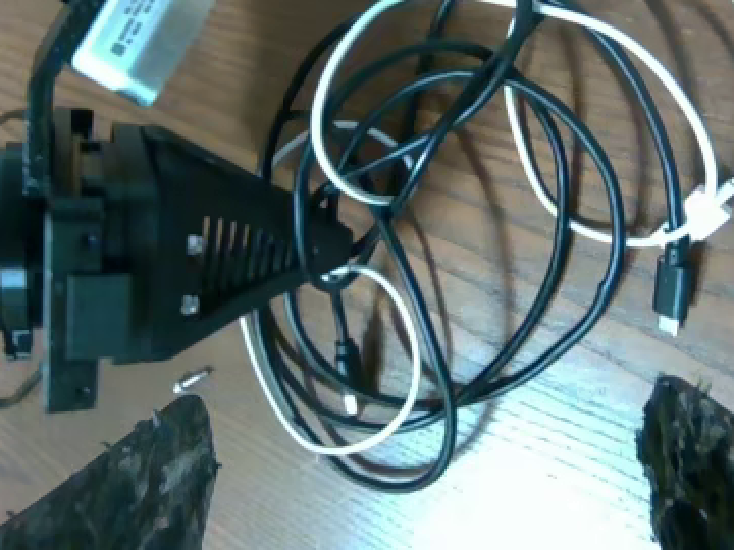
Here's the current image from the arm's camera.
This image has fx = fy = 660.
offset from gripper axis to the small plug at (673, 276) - Right 0.090m, then down 0.042m
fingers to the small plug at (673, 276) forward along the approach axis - 0.124m
